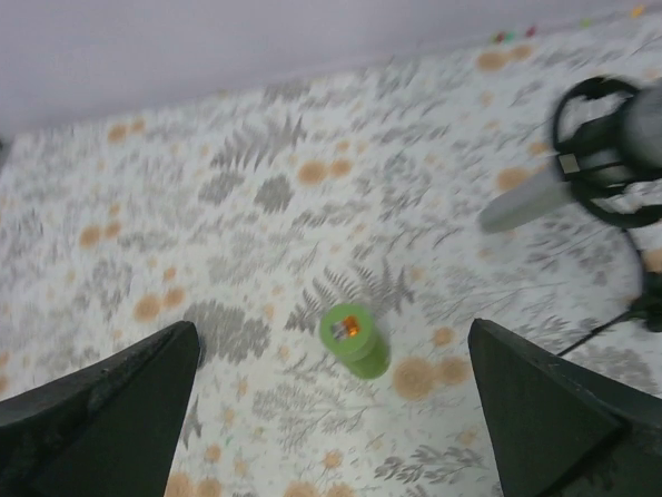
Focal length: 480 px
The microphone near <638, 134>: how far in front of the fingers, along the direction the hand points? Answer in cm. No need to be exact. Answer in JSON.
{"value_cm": 14}
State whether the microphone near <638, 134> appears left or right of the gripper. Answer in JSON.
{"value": "right"}
